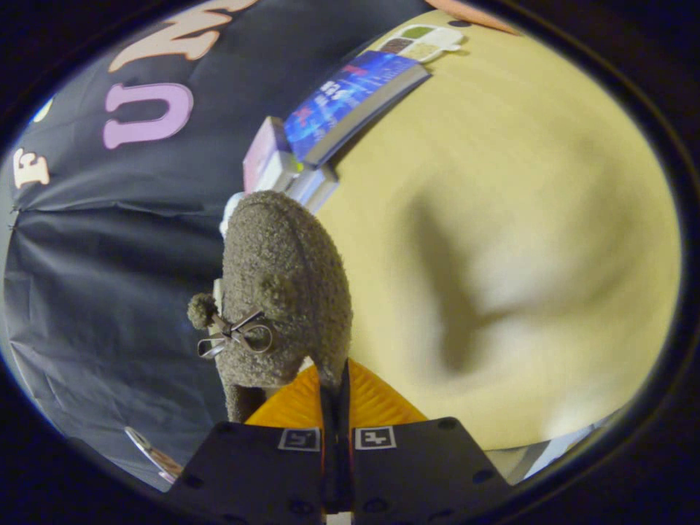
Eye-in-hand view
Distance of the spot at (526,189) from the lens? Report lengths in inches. 6.8 in
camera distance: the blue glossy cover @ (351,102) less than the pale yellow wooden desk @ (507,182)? No
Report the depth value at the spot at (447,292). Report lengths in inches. 9.5 in
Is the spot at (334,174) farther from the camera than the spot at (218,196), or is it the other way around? The spot at (218,196)
